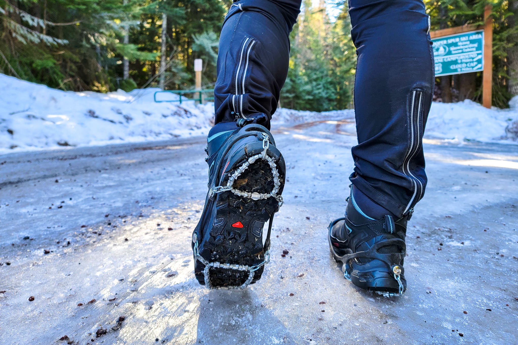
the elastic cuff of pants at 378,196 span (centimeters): 11.0
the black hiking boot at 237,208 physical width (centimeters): 10.6
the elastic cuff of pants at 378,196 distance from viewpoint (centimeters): 69.1
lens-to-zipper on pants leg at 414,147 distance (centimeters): 66.9
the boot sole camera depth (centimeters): 61.5
